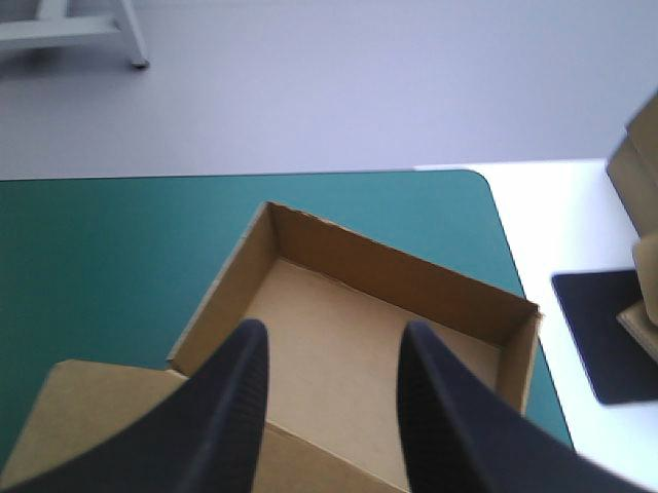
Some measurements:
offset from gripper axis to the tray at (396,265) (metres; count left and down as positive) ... [-0.07, 0.15]
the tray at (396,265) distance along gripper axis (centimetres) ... 37
